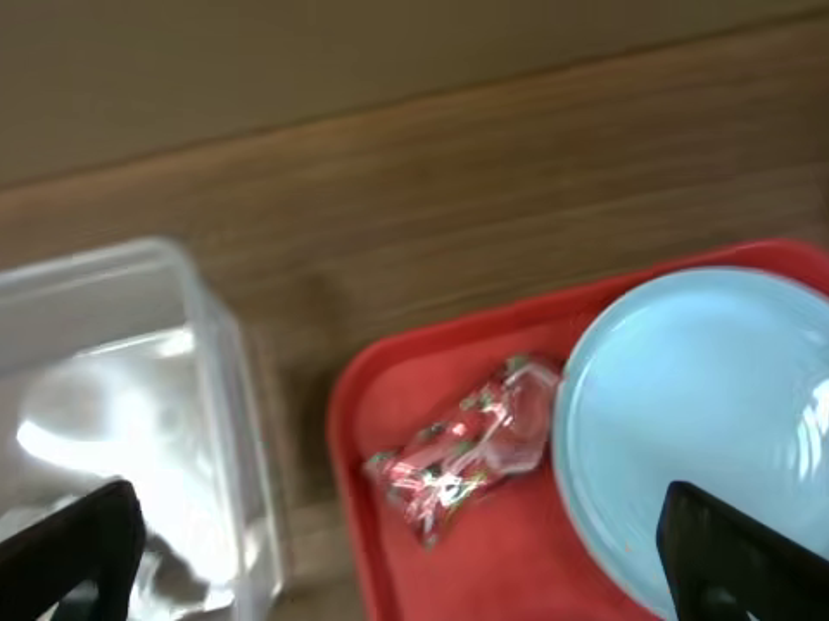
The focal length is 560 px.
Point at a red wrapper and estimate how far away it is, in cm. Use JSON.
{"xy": [482, 445], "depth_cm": 28.4}
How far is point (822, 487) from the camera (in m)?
0.288
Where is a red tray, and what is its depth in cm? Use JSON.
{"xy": [510, 568], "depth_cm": 29.3}
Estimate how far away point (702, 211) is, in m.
0.332
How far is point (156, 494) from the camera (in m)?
0.313
